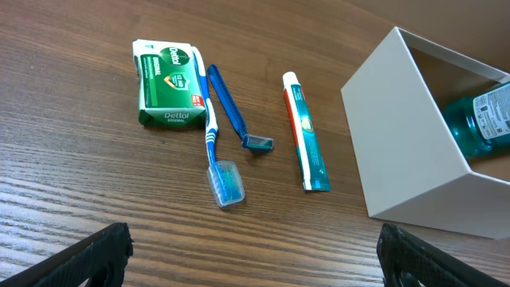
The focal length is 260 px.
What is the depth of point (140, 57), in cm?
23.0
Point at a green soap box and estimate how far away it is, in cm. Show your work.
Position in the image: (170, 106)
Endpoints: (140, 84), (197, 80)
Apparent size = sqrt((197 - 140)^2 + (84 - 80)^2) = 57 px
Real size ≈ 4.9 cm
Distance = focal length * real size / apparent size = 260 * 4.9 / 57 = 22.4 cm
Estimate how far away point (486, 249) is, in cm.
29.6
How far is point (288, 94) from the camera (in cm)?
29.2
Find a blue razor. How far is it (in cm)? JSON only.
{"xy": [257, 143], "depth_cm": 24.6}
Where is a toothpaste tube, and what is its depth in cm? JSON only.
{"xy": [315, 180], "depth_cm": 24.7}
